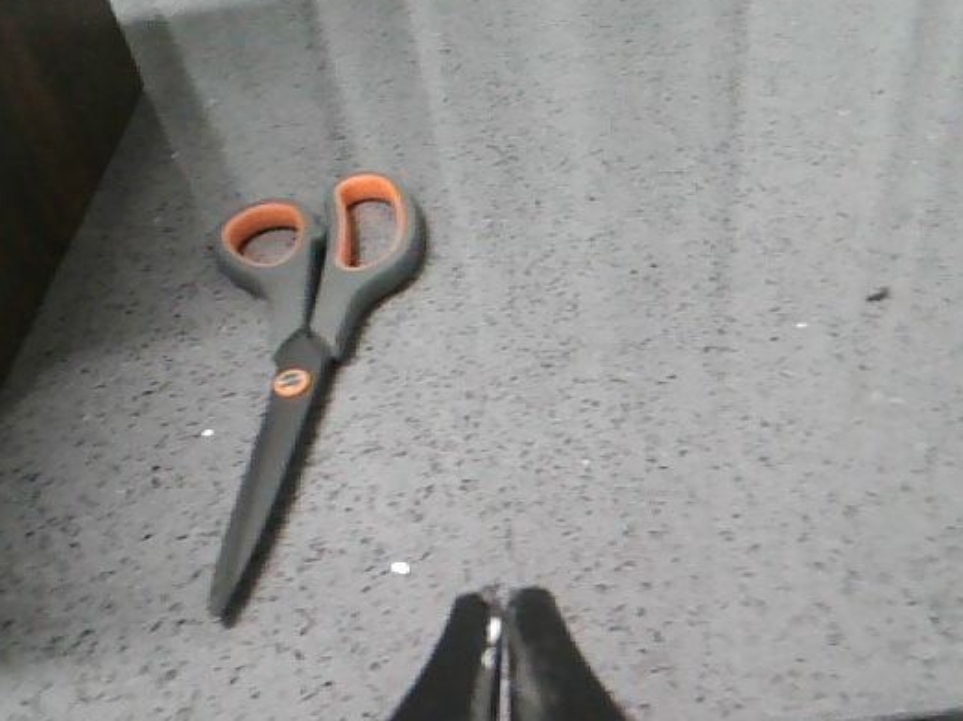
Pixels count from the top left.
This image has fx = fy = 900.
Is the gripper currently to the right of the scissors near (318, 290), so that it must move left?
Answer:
Yes.
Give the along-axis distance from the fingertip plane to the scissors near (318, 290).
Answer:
The scissors near (318, 290) is 215 millimeters ahead.
